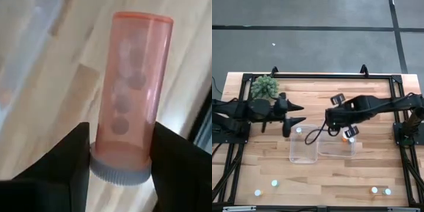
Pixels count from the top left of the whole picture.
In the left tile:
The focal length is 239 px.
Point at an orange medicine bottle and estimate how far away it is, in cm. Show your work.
Pixel: (132, 91)
Endpoints: (117, 184), (142, 13)
Size in the image = √((142 − 117)² + (184 − 13)²) = 173 px
Physical size ≈ 6.3 cm
Distance from the camera = focal length × physical size ÷ size in the image = 239 × 6.3 ÷ 173 = 8.7 cm
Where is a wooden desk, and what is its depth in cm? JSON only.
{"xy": [167, 3], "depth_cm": 37.0}
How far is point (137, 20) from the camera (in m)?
0.085
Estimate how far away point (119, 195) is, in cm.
44.0
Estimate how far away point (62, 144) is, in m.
0.080
